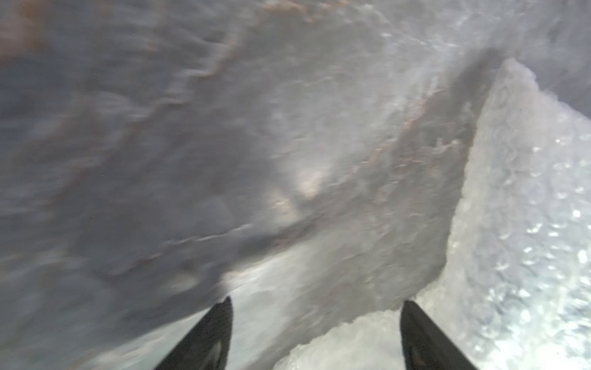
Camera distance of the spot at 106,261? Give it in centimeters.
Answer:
8.5 cm
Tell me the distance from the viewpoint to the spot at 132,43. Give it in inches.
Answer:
2.7 in
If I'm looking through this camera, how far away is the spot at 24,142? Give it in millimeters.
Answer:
67 mm
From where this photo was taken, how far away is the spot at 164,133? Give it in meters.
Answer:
0.079 m
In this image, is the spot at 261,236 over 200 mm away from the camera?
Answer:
nope
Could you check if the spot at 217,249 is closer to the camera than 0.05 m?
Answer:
nope
